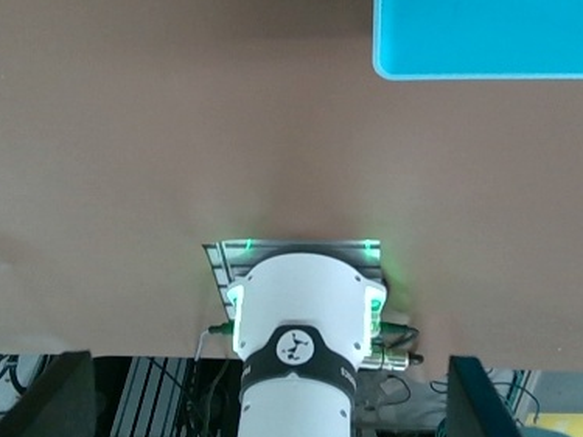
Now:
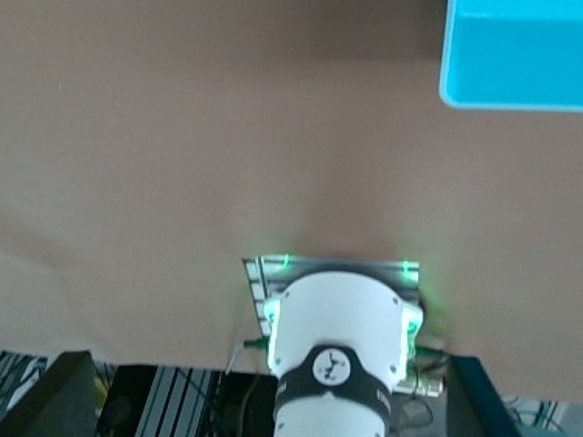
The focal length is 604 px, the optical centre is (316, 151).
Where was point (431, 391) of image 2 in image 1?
[397, 366]
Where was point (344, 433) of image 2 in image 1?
[309, 411]
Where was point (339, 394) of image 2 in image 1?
[303, 373]
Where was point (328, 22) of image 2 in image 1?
[271, 0]
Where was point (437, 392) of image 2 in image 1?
[403, 367]
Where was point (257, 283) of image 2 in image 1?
[220, 269]
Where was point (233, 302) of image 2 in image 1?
[198, 289]
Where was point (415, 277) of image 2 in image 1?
[377, 254]
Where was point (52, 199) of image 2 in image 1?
[3, 193]
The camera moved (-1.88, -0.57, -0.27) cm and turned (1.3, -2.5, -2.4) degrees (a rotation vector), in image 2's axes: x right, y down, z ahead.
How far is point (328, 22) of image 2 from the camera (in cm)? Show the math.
Match in image 1: (271, 0)
Lens distortion: small
Without the rotation = (271, 0) rotated by (-1.3, 2.5, 2.4) degrees = (304, 14)
Parallax in x = 304 − 328 = -24 px
Pixels from centre = 304 − 316 = -12 px
Depth = (focal length × move right − pixels from centre × move ahead) / parallax = (604 × (-1.88) − (-12) × (-0.27)) / (-24) = (-1135.52 − 3.24) / (-24) = -1138.76 / (-24) = 47.4 cm
